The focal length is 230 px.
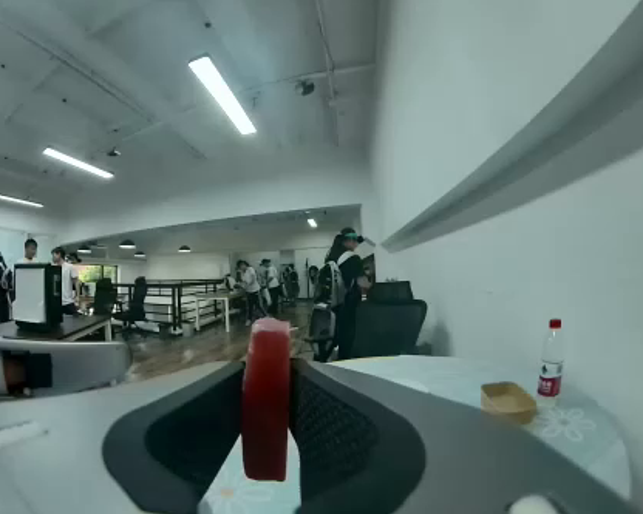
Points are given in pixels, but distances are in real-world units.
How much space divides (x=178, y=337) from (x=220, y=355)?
4.485ft

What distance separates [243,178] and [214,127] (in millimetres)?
1019

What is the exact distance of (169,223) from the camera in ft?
12.418

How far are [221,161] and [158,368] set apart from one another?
3502 millimetres

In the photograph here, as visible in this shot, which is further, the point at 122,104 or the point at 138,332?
the point at 138,332

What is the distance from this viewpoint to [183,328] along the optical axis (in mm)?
3824

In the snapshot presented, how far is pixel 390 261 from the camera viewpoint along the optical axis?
3279 millimetres

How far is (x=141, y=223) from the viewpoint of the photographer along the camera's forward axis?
379.7 centimetres

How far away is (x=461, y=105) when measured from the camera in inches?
32.84

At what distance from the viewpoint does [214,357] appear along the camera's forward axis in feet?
9.483

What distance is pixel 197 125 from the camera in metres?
2.780

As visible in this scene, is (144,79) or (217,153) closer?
(144,79)

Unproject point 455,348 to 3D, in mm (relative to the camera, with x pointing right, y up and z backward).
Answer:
(893, -588, -1443)

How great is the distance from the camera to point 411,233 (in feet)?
7.570

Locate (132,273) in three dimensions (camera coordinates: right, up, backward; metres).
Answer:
(-4.639, -0.453, -4.596)

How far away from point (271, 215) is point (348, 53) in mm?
2614
